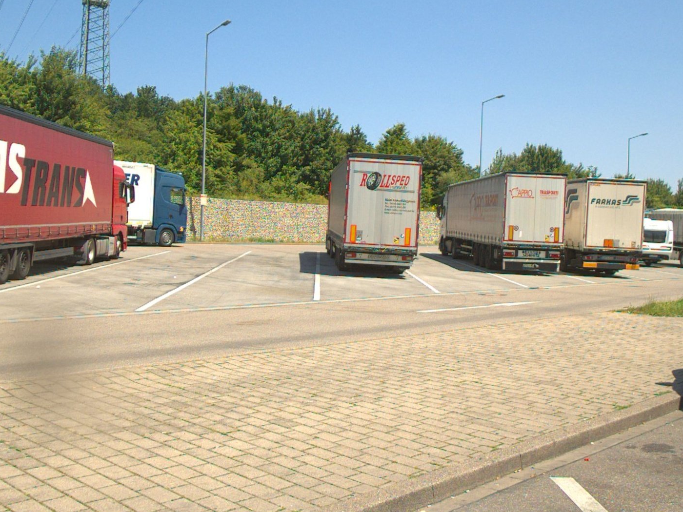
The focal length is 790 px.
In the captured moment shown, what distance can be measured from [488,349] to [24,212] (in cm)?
1405

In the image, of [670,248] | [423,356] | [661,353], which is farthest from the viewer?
[670,248]

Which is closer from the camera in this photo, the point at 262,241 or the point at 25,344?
the point at 25,344

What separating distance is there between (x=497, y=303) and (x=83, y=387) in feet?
43.1

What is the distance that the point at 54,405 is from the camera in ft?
20.6

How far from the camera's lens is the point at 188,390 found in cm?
690

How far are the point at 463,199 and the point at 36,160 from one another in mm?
25143

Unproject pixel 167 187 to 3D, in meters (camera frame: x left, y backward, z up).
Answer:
(9.06, -40.87, 3.42)

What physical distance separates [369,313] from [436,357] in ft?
20.6

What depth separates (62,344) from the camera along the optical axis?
10419mm

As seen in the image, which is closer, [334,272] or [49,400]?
[49,400]

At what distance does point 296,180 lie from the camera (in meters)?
57.5

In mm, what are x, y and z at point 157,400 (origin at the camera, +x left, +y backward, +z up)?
(1541, -6604, -1150)

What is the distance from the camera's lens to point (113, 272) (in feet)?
77.5

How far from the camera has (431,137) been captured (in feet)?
242

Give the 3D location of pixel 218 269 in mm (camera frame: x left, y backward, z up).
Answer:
(4181, -26747, -456)

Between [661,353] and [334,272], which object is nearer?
[661,353]

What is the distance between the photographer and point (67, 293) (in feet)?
58.0

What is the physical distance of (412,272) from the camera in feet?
98.3

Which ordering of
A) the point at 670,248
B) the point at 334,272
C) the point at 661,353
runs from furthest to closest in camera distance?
1. the point at 670,248
2. the point at 334,272
3. the point at 661,353

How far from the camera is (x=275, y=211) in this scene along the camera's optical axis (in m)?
53.2

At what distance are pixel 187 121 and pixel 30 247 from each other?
32109 mm

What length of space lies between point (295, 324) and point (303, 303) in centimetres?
479
